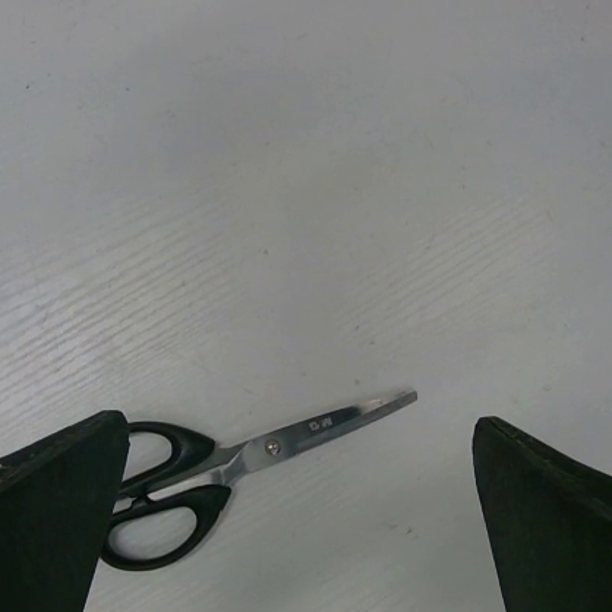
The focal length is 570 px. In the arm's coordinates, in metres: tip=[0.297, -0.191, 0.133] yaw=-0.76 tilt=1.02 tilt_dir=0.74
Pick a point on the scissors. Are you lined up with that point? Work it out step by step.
Scissors: at (217, 467)
Spot straight below the gripper: (278, 431)
Offset right in the picture ≈ -0.027 m
Offset up in the picture ≈ -0.016 m
Picture right, in the arm's axes = (cos(yaw), sin(yaw)) = (cos(-0.76), sin(-0.76)) = (0.725, -0.689)
Picture up, in the arm's axes = (-sin(yaw), cos(yaw)) = (0.689, 0.725)
Move = offset right × picture right + offset up × picture up = -0.027 × (0.725, -0.689) + (-0.016) × (0.689, 0.725) = (-0.031, 0.007) m
Goal = tip + move = (0.297, -0.191) + (-0.031, 0.007) = (0.266, -0.184) m
Length of the move = √((-0.031)² + 0.007²) = 0.032 m
Lined up (within 0.02 m)? 0.032 ≥ 0.02, so no
